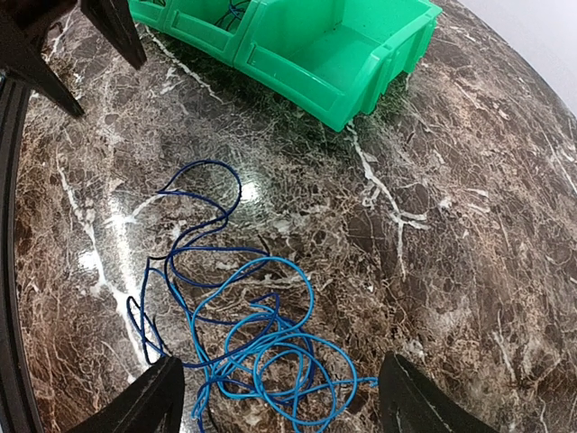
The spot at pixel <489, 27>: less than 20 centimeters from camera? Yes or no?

No

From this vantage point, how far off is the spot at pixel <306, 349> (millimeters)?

190

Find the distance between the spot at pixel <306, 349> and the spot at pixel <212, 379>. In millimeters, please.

64

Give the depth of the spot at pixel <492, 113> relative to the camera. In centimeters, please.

27.7

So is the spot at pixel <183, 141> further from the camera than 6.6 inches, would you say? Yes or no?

Yes

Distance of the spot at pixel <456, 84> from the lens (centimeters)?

29.3

